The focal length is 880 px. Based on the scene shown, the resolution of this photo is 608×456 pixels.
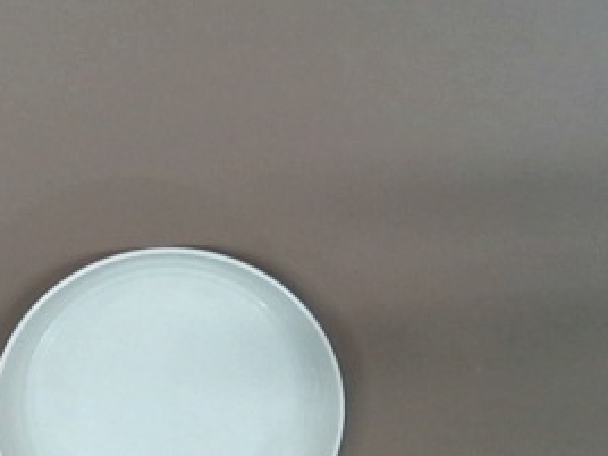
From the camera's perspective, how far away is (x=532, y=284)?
0.529 meters

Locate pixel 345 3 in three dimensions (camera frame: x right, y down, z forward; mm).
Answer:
(21, -119, 476)

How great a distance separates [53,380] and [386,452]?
0.670ft

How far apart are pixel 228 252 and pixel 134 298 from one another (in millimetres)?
58

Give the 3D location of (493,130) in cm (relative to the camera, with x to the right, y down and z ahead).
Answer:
(10.3, -5.4, 50.5)

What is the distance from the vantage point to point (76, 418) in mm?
494

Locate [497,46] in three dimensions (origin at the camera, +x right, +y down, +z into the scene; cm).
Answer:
(10.3, -9.8, 49.6)

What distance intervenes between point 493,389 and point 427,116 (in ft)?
0.553

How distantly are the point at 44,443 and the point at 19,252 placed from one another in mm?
113

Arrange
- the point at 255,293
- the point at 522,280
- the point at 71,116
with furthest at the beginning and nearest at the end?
the point at 522,280 > the point at 255,293 > the point at 71,116

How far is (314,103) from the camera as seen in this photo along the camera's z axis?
48.4 cm

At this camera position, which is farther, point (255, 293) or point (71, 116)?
point (255, 293)

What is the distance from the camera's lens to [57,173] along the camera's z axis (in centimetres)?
46.7

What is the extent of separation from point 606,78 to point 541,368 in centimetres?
17.1

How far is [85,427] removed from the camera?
1.628 ft

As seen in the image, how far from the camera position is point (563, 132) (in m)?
0.513

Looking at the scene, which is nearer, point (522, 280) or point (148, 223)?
point (148, 223)

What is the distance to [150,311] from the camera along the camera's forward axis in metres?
0.489

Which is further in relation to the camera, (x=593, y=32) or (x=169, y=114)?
(x=593, y=32)

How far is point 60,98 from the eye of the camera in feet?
1.505

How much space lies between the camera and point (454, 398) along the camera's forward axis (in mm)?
537

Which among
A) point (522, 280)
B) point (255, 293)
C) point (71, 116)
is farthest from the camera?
point (522, 280)

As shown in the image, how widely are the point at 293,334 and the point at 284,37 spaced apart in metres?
0.164
